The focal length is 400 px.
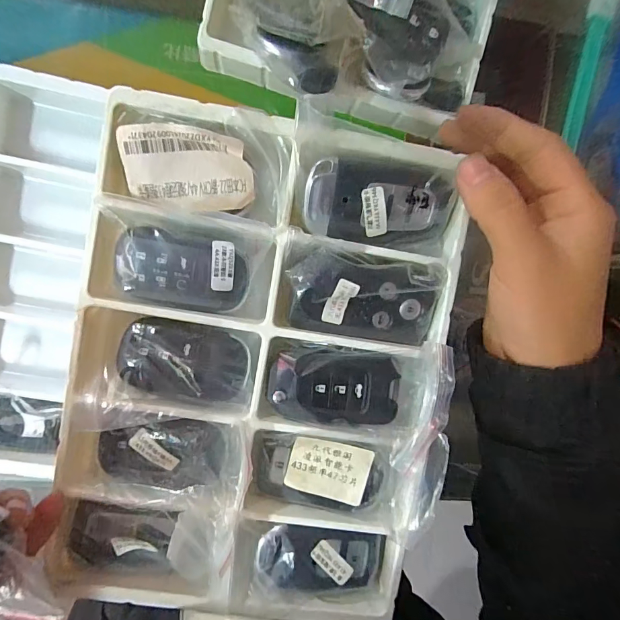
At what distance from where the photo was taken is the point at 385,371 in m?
0.192

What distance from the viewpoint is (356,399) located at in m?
0.194

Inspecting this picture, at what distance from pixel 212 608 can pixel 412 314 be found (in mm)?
173

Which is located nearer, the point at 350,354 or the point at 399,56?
the point at 350,354

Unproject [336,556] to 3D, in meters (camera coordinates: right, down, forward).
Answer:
(0.013, 0.125, 0.201)

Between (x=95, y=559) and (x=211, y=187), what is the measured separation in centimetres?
18.9

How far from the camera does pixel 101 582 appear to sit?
7.62 inches

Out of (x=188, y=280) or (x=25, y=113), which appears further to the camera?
(x=25, y=113)

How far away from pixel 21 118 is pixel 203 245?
17.3cm

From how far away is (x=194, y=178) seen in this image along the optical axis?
0.183 meters

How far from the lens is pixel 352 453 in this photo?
19.6 centimetres

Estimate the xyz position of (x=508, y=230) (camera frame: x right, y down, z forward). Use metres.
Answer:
(0.080, -0.032, 0.160)

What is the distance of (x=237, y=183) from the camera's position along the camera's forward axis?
0.605 feet

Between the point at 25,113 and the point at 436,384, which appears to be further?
the point at 25,113

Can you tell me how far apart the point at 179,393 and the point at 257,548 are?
0.288 ft

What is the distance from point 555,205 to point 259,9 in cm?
19.0

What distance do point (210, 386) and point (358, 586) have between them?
0.131 m

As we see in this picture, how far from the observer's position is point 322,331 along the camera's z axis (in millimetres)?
195

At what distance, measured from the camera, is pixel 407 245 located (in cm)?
20.0

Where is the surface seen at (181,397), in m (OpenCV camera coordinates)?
(-0.061, 0.042, 0.189)

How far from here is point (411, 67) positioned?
0.798ft
